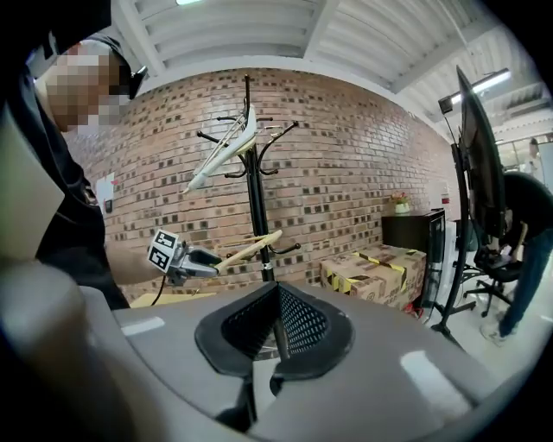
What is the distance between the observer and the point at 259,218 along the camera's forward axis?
48.2cm

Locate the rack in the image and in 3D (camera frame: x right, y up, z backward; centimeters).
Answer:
[257,186], at (-8.2, 12.0, -48.0)

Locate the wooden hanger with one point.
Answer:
(251, 248)

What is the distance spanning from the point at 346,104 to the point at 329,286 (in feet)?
4.87

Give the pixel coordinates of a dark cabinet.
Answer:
(410, 234)

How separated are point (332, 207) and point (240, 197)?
1.954 ft

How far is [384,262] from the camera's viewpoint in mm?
626

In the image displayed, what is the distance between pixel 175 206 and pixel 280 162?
0.71m

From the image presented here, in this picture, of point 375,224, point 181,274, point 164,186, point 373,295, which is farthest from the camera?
point 375,224

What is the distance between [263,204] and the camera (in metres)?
0.49

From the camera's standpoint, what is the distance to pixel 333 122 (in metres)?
0.85

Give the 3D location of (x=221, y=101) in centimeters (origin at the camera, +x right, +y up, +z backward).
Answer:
(-41.2, 84.0, -71.1)

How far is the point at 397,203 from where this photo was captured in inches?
35.84

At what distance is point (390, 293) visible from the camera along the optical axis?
0.47 m

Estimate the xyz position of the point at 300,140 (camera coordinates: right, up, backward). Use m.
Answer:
(0.145, 0.527, -0.807)

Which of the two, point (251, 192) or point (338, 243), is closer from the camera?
point (251, 192)

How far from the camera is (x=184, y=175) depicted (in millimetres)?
687

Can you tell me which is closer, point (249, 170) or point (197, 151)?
point (249, 170)

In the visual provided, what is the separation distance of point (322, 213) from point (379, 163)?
75.2 centimetres

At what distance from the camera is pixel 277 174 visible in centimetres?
78.3
